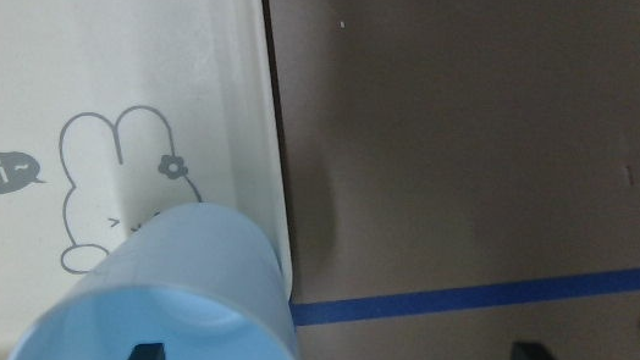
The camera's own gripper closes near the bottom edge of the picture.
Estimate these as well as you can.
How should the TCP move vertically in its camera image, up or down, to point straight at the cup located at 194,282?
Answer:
Nudge it up.
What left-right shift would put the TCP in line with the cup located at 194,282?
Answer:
Looks like 38 millimeters to the left.
